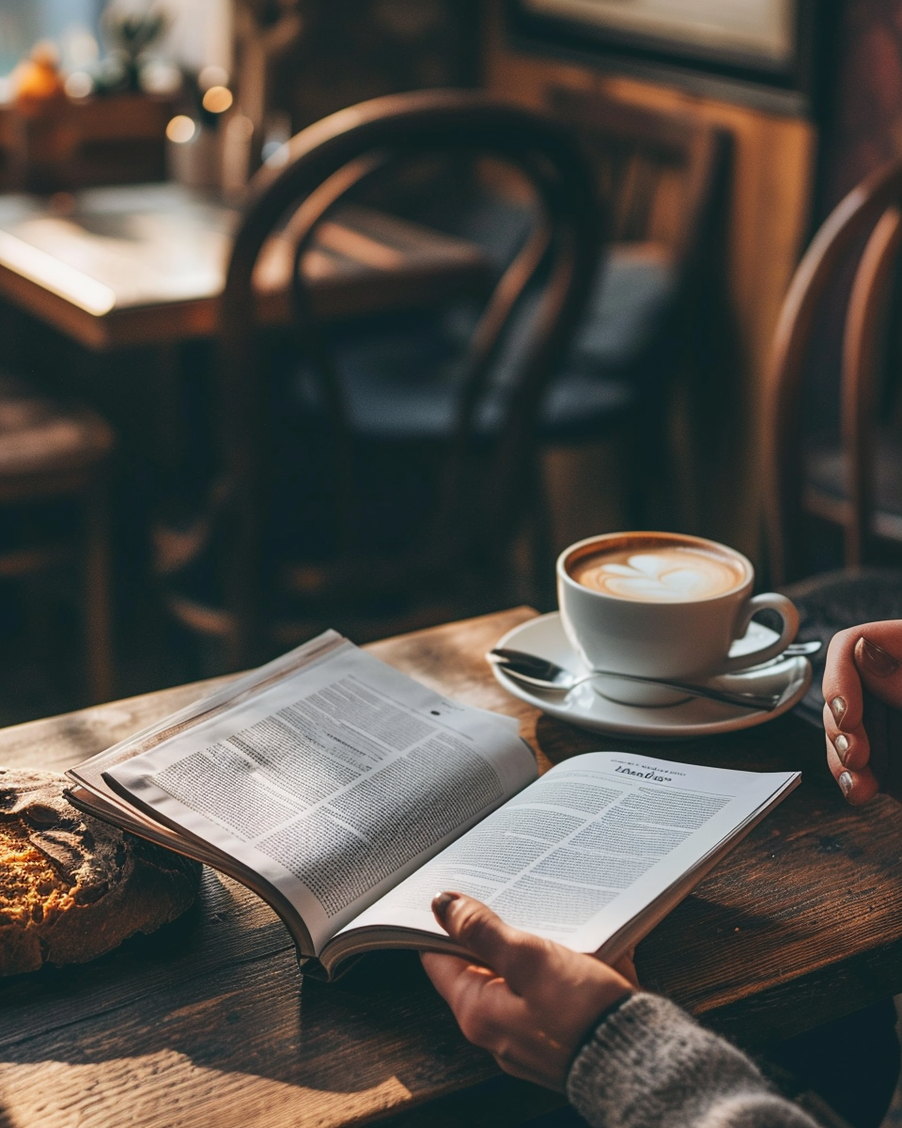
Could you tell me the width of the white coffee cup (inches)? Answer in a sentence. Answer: The breadth of the white coffee cup is about 3.7 in.
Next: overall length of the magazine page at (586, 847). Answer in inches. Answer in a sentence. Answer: At full length, the magazine page at (586, 847) measures close to 9.1 in.
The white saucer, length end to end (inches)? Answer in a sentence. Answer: A ruler laid along the white saucer would read about 6.6 in.
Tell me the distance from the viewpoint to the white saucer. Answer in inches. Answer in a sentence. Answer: From the lens, the white saucer is about 43.8 in away.
